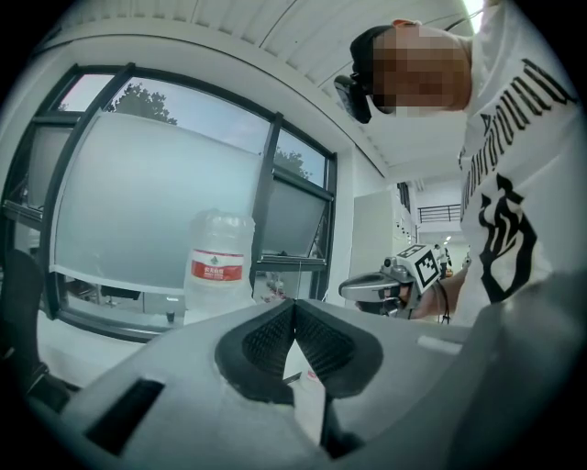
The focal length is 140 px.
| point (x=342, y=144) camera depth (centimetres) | 161.7 |
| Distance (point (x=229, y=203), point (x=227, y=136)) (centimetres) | 62.2 |
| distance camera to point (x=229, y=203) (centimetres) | 103.6 |
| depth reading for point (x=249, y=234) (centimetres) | 55.3 |
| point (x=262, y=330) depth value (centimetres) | 6.6 |
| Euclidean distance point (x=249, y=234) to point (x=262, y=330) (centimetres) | 51.6 |
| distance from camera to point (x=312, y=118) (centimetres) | 128.3 |
